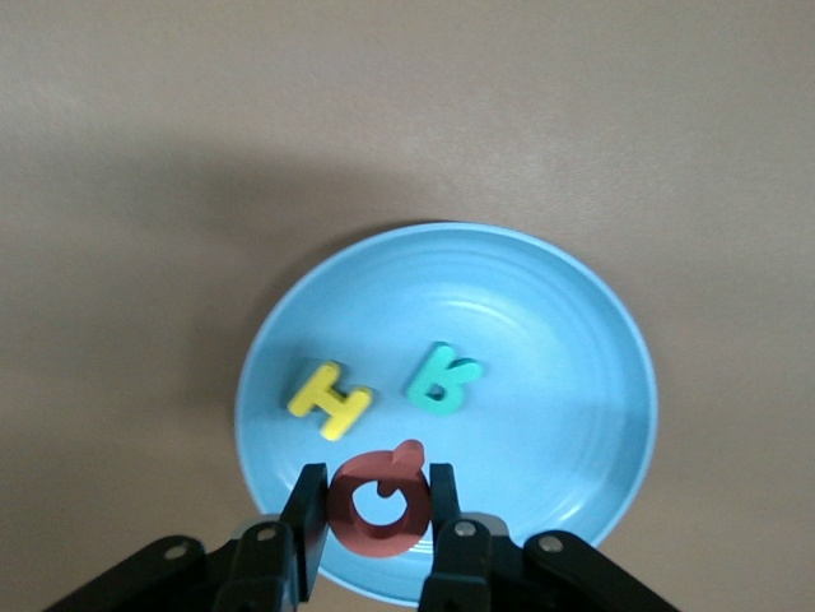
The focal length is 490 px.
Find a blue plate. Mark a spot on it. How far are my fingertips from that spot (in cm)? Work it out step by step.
Where the fingertips would meet: at (377, 487), depth ≈ 16.4 cm
Blue plate: at (548, 383), depth ≈ 24.8 cm
Forward = object depth − fingertip depth = 24.8 − 16.4 = 8.4 cm
Right of the fingertips ≈ 8.0 cm
Down from the fingertips ≈ -2.2 cm
Straight-line distance = √(forward² + right² + down²) = √(8.4² + 8.0² + (-2.2)²) = 11.8 cm
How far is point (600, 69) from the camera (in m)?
0.220
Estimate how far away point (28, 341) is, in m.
0.238
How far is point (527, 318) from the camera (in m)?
0.240
